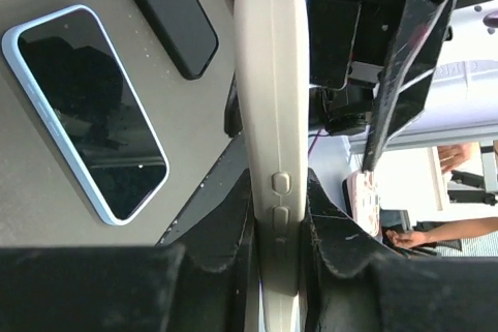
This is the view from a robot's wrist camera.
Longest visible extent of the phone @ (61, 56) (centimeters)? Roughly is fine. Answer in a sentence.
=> I'd guess 15 cm.
